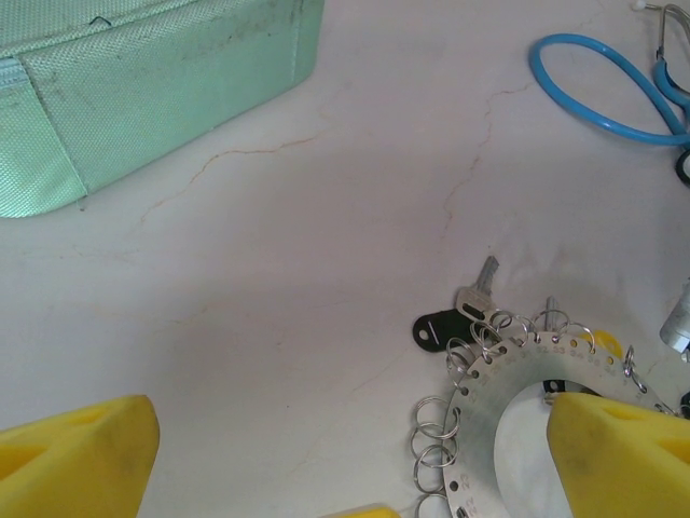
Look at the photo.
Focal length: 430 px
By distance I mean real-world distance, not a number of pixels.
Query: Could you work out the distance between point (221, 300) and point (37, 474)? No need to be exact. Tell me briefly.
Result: Around 16 cm, point to point.
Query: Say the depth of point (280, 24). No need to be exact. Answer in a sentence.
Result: The camera is 25 cm from point (280, 24).
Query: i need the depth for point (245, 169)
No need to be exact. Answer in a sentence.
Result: Point (245, 169) sits about 27 cm away.
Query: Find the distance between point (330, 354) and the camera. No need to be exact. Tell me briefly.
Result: 22 cm from the camera.
